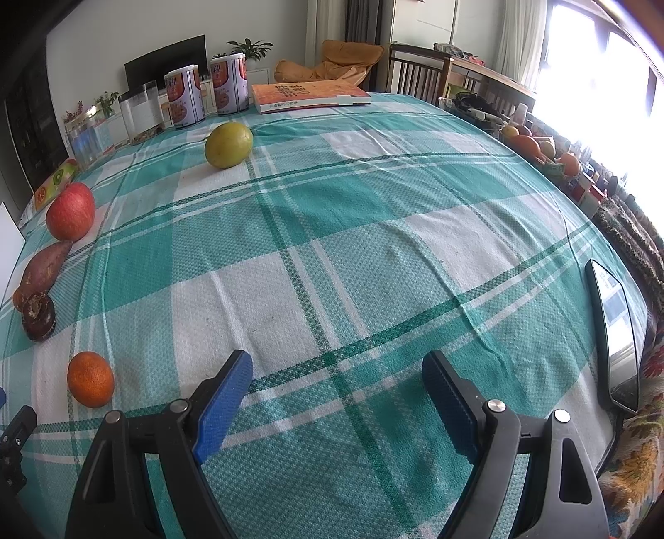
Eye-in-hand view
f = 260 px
**Question:** How much farther from the viewer is the spot at (515, 132) than the orange book at (307, 94)? Measure in meters. Reply in plain English.
**Answer:** The offset in depth of the spot at (515, 132) relative to the orange book at (307, 94) is 0.095 metres.

**Question:** Distance between the spot at (515, 132) and the orange book at (307, 94) please
Measure in meters. Reply in plain English.
**Answer:** The Euclidean distance from the spot at (515, 132) to the orange book at (307, 94) measures 0.525 metres.

**Question:** Give me the direct distance from the spot at (347, 119) to the spot at (341, 429). Measure in meters. Reply in plain English.
**Answer:** The actual distance between the spot at (347, 119) and the spot at (341, 429) is close to 0.387 metres.

**Question:** Based on this photo, what's the distance between the spot at (359, 188) and the spot at (393, 276)? Measure in meters. Reply in plain English.
**Answer:** A straight line from the spot at (359, 188) to the spot at (393, 276) would be 0.098 metres long.

**Question:** Checking: how far is the spot at (347, 119) from my camera right now? Measure in meters. Reply in plain English.
**Answer:** The distance from the camera to the spot at (347, 119) is 0.326 metres.

